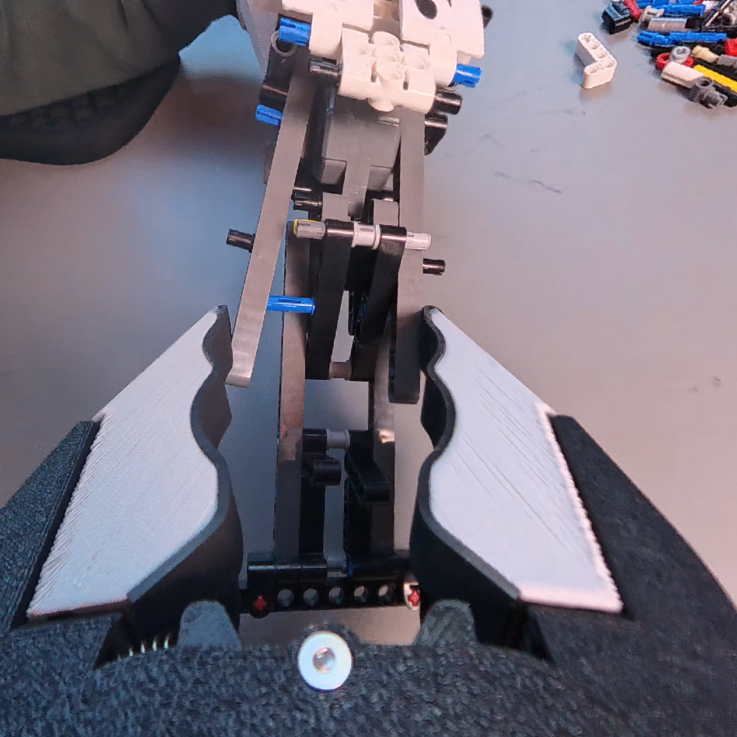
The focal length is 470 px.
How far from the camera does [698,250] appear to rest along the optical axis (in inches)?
8.03

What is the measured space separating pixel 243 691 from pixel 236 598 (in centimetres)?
10.1

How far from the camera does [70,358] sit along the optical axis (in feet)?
0.781

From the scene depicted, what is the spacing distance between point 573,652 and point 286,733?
0.115ft

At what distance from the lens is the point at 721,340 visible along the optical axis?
7.40 inches

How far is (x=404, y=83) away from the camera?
4.81 inches

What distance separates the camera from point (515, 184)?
0.233 m

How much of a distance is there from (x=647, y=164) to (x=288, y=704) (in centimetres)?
25.6

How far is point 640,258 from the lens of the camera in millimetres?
207

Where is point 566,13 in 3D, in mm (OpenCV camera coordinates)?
(111, -203, 274)

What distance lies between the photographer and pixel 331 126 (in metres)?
0.132

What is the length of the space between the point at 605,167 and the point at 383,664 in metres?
0.242

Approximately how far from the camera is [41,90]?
0.292 meters

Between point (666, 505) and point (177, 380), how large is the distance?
0.538 ft

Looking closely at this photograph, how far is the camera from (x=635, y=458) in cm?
17.7

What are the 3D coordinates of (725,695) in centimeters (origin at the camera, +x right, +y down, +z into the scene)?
(3.9, 3.6, 5.7)

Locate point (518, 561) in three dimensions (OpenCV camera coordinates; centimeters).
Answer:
(2.1, 2.7, 6.9)
